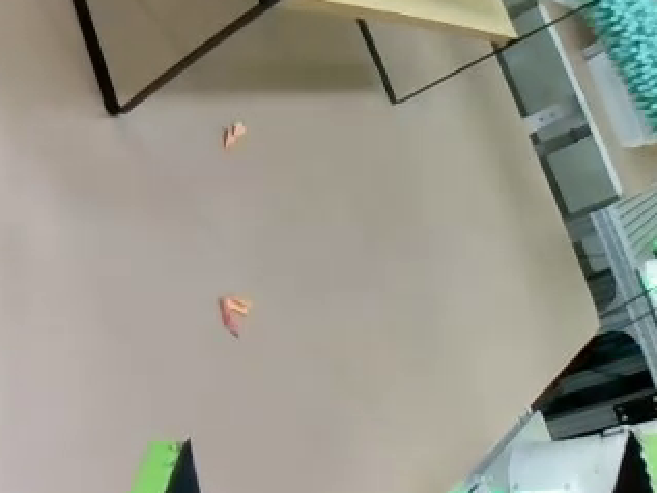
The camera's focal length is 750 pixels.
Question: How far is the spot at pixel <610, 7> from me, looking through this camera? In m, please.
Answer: 0.833

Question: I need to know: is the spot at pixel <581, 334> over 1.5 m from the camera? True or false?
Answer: False

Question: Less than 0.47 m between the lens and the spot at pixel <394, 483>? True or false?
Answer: False

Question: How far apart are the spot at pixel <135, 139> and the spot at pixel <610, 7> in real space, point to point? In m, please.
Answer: 0.606

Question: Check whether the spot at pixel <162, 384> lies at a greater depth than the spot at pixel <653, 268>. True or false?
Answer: False

